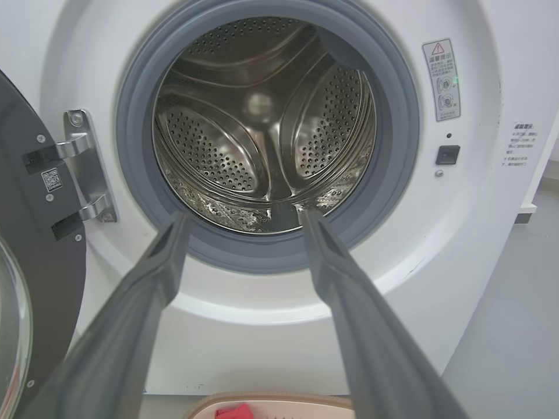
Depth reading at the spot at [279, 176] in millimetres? Its depth is about 761mm.
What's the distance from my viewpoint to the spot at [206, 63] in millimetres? It's 604mm away.
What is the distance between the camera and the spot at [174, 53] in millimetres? Depth: 269mm.
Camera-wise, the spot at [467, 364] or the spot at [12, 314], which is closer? It looks like the spot at [12, 314] is nearer.
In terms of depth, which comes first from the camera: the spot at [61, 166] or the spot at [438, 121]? The spot at [61, 166] is nearer the lens.
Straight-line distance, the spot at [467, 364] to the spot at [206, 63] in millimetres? The distance is about 852mm.
